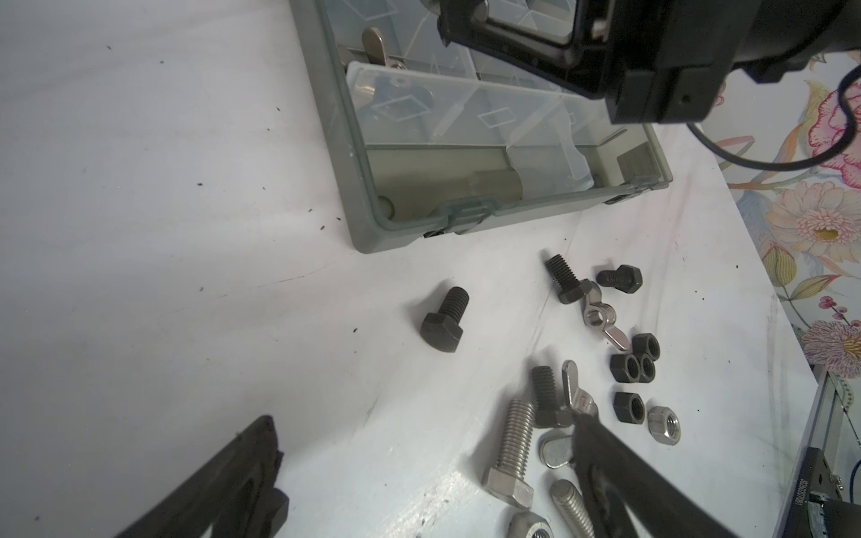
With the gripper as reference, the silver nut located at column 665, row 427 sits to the right.
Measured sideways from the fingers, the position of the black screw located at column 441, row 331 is 9mm right.
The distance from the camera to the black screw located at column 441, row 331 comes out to 161mm.
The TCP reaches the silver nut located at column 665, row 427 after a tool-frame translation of 194mm right, 133mm down and 97mm forward.
